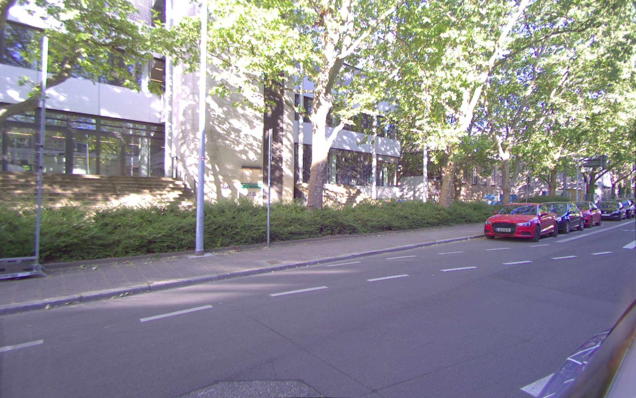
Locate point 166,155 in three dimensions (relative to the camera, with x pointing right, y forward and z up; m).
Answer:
(-7.24, 16.17, 1.88)

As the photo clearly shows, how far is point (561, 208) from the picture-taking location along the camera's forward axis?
1577 cm

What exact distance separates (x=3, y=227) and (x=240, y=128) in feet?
40.4

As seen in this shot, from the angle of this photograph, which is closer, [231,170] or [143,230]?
[143,230]

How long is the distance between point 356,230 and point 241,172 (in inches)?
325

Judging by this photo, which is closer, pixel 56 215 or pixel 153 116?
pixel 56 215

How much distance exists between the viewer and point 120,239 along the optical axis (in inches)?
290

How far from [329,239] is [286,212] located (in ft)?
5.43

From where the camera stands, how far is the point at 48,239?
6398 millimetres

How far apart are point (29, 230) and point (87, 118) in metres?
18.4

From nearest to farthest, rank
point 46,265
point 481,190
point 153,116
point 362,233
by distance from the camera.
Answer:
point 46,265 → point 362,233 → point 153,116 → point 481,190

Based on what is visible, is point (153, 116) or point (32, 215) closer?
point (32, 215)

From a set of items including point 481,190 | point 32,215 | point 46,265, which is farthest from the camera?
point 481,190

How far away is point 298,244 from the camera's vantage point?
970 cm

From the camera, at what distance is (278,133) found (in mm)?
19242

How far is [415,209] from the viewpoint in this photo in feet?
48.8

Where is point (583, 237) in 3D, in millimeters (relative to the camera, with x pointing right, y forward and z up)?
(10443, 12743, -1594)

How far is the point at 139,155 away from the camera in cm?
1996

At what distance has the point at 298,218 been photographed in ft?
35.2

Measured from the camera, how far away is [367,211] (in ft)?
44.3

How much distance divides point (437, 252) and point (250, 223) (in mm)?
5420

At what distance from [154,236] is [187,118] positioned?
406 inches

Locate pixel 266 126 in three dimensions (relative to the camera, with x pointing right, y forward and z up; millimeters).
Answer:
(-2688, 18701, 3780)
